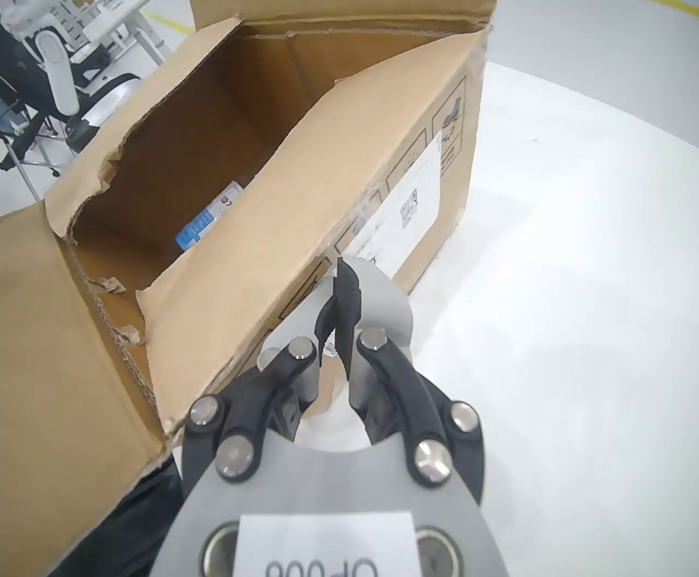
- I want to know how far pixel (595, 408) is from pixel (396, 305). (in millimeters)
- About 199 millimeters
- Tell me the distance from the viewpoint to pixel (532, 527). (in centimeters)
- About 16.2 centimeters
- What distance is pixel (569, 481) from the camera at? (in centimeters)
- About 16.3 centimeters
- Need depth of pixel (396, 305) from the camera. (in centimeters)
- About 9.4 centimeters
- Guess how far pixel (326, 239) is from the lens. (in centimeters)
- About 11.6 centimeters
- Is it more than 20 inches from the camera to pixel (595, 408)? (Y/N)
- N
